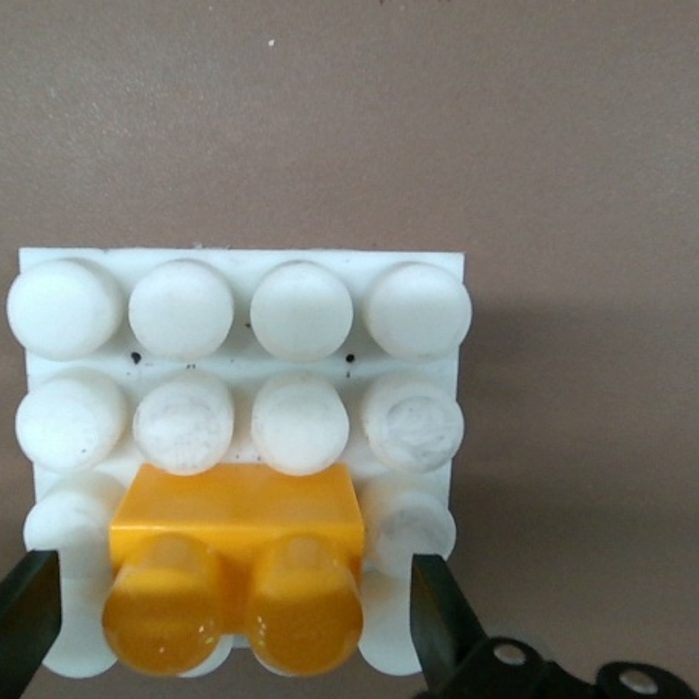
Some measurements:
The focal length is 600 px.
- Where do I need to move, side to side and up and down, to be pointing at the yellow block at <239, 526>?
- Right 0.2 cm, up 1.9 cm.
